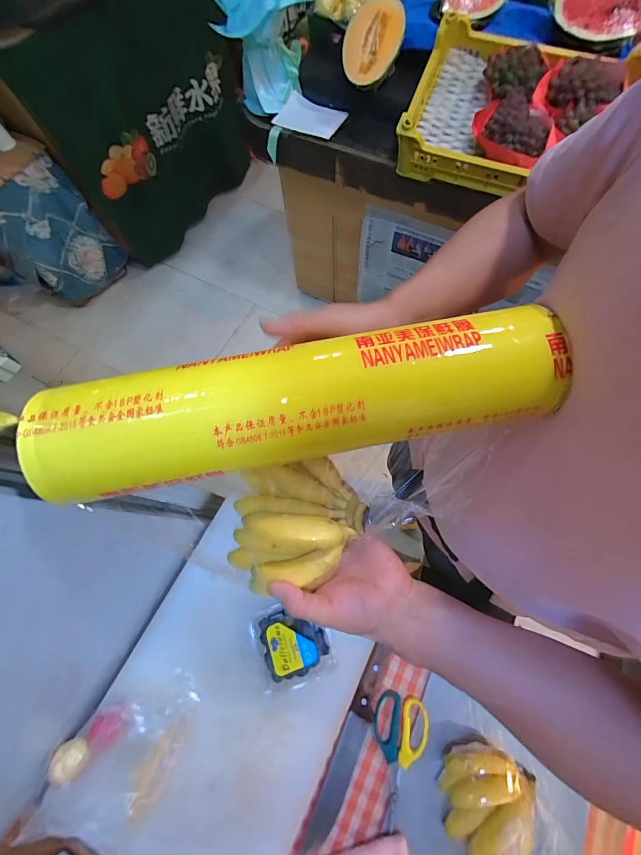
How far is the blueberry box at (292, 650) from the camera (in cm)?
51.6
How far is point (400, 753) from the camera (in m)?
0.490
